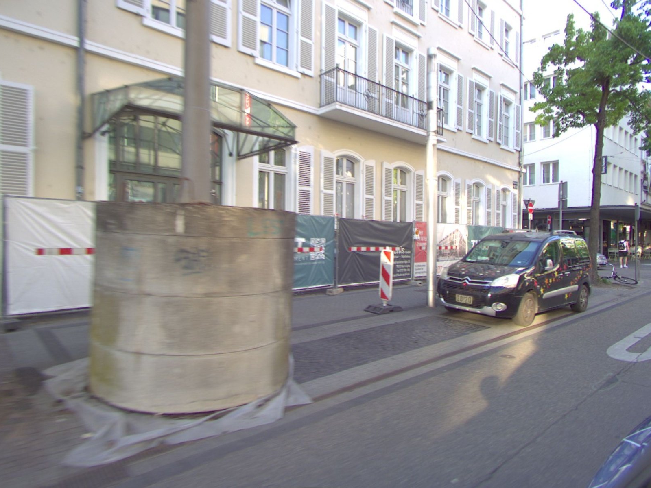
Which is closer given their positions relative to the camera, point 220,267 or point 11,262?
point 220,267

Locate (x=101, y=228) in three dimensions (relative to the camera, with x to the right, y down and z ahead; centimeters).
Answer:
(-211, -14, 374)

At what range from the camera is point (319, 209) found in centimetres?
1139

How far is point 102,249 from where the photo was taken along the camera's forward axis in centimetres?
372

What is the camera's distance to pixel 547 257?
8.15 metres

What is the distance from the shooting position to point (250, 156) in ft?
32.2

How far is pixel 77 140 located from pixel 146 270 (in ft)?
17.0

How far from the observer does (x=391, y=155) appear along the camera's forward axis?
1349 centimetres

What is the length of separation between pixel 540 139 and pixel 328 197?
25.9m

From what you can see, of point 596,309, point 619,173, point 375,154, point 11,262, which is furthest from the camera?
point 619,173

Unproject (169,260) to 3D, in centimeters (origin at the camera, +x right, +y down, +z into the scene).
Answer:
(-137, 14, 350)

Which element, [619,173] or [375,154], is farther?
[619,173]

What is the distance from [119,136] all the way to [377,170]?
25.4 feet

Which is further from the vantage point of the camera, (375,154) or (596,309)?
(375,154)

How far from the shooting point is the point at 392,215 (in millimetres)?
13496

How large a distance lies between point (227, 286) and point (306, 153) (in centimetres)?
775

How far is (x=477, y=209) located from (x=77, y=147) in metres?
15.5

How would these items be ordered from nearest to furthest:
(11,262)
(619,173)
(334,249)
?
(11,262) < (334,249) < (619,173)

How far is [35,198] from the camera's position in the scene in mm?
6244

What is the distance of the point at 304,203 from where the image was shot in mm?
10869

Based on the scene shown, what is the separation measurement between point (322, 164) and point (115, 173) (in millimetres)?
5432

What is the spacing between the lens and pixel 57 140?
7.09 meters

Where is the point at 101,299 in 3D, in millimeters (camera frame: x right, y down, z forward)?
(-2106, 500, 3739)
